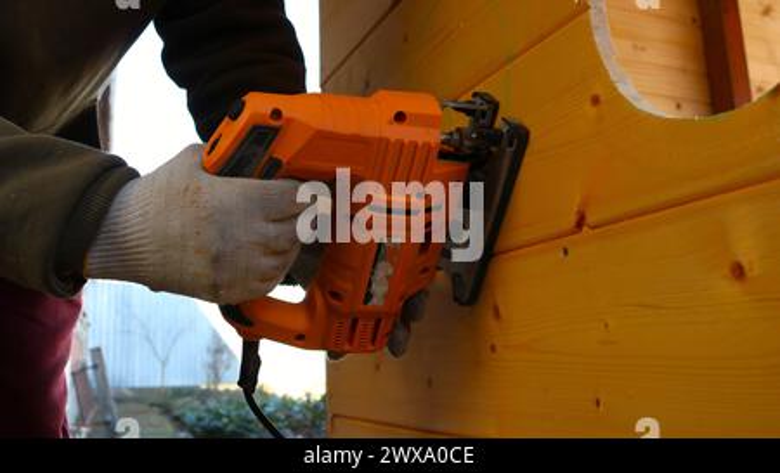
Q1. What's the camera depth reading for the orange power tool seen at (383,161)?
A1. 0.763 meters

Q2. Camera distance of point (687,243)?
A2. 0.640 meters

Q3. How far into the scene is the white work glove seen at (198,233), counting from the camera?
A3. 0.739 meters

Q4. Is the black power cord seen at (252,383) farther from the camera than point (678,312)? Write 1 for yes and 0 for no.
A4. 1

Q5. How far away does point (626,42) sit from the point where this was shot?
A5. 0.761 meters

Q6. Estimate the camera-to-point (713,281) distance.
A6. 0.624 meters

